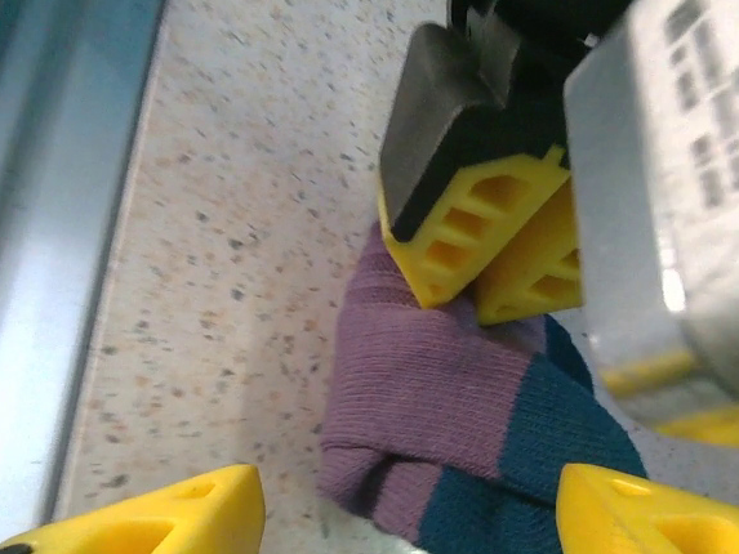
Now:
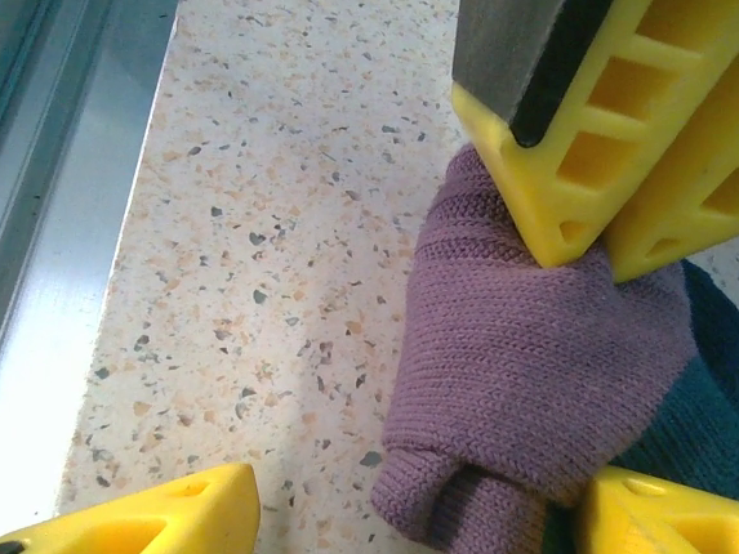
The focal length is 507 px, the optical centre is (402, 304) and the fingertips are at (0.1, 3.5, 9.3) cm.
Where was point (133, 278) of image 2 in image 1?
[132, 270]
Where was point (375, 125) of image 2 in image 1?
[335, 152]
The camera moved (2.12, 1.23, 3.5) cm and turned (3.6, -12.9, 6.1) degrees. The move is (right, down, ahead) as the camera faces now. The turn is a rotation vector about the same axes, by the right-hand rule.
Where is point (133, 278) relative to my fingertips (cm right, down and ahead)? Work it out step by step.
In image 1: (132, 270)
Lens distortion: small
Corrected for the turn = (132, 270) rotated by (-3.6, 12.9, -6.1) degrees = (265, 324)
Shift in x = 265 − 133 = 132 px
Pixels from centre = 265 − 402 = -137 px
Depth = (focal length × move right − pixels from centre × move ahead) / shift = (507 × 2.12 − (-137) × 3.5) / 132 = (1074.84 − (-479.5)) / 132 = 1554.34 / 132 = 11.8 cm
Right of the camera = (x − centre x) × depth / focal length = (133 − 402) × 11.8 / 507 = -6.3 cm
Down from the camera = (y − centre y) × depth / focal length = (278 − 304) × 11.8 / 507 = -0.6 cm
From the fingertips = (right, down, depth) − fingertips = (-6.3, -0.6, 11.8) − (0.1, 3.5, 9.3) = (-6.4, -4.1, 2.5) cm
Is that point where the fingertips would close? no
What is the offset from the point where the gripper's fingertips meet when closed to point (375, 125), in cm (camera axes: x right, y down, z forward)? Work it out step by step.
In image 1: (335, 152)
Lens distortion: small
Corrected for the turn = (335, 152) rotated by (-3.6, 12.9, -6.1) degrees = (436, 189)
Shift in y = 189 − 125 = 64 px
Pixels from centre = 189 − 304 = -115 px
Depth = (focal length × move down − pixels from centre × move ahead) / shift = (507 × 1.23 − (-115) × 3.5) / 64 = (623.61 − (-402.5)) / 64 = 1026.11 / 64 = 16.0 cm
Right of the camera = (x − centre x) × depth / focal length = (375 − 402) × 16.0 / 507 = -0.9 cm
Down from the camera = (y − centre y) × depth / focal length = (125 − 304) × 16.0 / 507 = -5.6 cm
From the fingertips = (right, down, depth) − fingertips = (-0.9, -5.6, 16.0) − (0.1, 3.5, 9.3) = (-1.0, -9.1, 6.7) cm
Is that point where the fingertips would close? no
